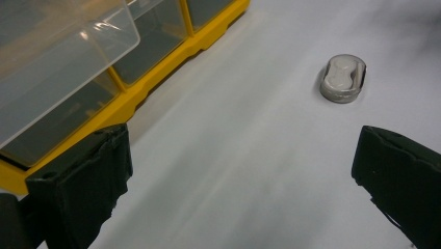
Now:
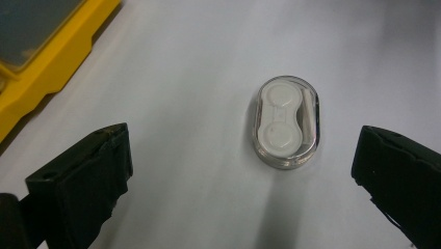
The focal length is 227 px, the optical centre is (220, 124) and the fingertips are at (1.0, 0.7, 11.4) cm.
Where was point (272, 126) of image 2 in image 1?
[334, 76]
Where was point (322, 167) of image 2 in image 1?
[362, 105]
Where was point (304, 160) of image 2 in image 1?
[351, 96]
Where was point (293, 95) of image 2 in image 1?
[351, 64]
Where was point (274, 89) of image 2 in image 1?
[339, 60]
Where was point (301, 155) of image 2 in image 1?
[349, 90]
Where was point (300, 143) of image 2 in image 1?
[350, 86]
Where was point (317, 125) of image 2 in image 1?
[362, 79]
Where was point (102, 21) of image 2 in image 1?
[235, 17]
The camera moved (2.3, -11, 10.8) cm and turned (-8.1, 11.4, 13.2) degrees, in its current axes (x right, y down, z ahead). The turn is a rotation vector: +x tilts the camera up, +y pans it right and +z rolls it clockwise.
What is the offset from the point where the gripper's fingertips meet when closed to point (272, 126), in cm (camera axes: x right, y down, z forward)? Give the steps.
Same point in image 1: (334, 76)
Lens distortion: small
With the camera's turn undone = (334, 76) rotated by (8.1, -11.4, -13.2) degrees = (269, 27)
Disparity in y = 27 - 126 = -99 px
Pixels from centre = 27 - 124 = -97 px
Depth = (focal length * move down - pixels from centre * move ahead) / disparity = (227 * (-11) - (-97) * 10.8) / (-99) = (-2497 - (-1047.6)) / (-99) = -1449.4 / (-99) = 14.6 cm
Right of the camera = (x - centre x) * depth / focal length = (272 - 220) * 14.6 / 227 = 3.3 cm
Down from the camera = (y - centre y) * depth / focal length = (126 - 124) * 14.6 / 227 = 0.1 cm
Offset = (right, down, depth) - fingertips = (3.3, 0.1, 14.6) - (1.0, 0.7, 11.4) = (2.3, -0.6, 3.2) cm
Would the fingertips close on that exact spot? no
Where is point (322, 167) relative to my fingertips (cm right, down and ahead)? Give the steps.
Same point in image 1: (362, 105)
Lens distortion: small
With the camera's turn undone = (362, 105) rotated by (8.1, -11.4, -13.2) degrees = (298, 50)
Disparity in y = 50 - 167 = -117 px
Pixels from centre = 50 - 124 = -74 px
Depth = (focal length * move down - pixels from centre * move ahead) / disparity = (227 * (-11) - (-74) * 10.8) / (-117) = (-2497 - (-799.2)) / (-117) = -1697.8 / (-117) = 14.5 cm
Right of the camera = (x - centre x) * depth / focal length = (322 - 220) * 14.5 / 227 = 6.5 cm
Down from the camera = (y - centre y) * depth / focal length = (167 - 124) * 14.5 / 227 = 2.7 cm
Offset = (right, down, depth) - fingertips = (6.5, 2.7, 14.5) - (1.0, 0.7, 11.4) = (5.5, 2.0, 3.1) cm
Would the fingertips close on that exact spot? no
